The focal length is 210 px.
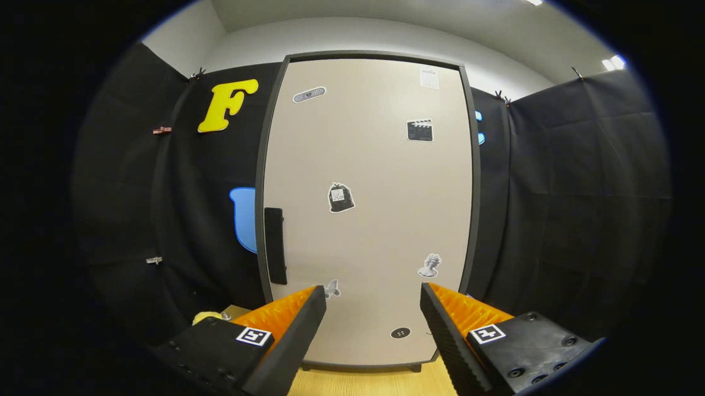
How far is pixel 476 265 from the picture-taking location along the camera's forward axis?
930 mm

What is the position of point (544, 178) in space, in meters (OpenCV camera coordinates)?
(0.916, -0.112, 0.675)

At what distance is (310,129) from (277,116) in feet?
0.229

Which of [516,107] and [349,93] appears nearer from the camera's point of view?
[349,93]

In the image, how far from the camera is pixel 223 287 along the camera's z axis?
30.54 inches

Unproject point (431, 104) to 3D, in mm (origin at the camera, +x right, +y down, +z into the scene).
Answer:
(132, -188, 306)

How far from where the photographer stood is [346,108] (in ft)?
1.022

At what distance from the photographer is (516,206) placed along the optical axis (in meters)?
0.844

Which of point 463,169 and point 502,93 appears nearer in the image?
point 463,169

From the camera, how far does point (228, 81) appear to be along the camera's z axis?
0.751 m

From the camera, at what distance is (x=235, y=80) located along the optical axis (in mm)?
756

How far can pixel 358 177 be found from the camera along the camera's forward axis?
312 mm

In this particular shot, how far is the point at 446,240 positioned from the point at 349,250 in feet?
0.518

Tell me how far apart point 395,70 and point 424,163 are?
21.1 centimetres

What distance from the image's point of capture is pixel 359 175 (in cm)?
31.2

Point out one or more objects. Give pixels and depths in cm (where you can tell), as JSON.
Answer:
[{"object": "black vertical handle", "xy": [275, 245], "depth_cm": 31.6}, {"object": "light wooden table", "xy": [368, 388]}, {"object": "tall beige shoe cabinet", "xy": [368, 153], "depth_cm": 31.1}]

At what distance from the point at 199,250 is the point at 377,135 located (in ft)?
3.222
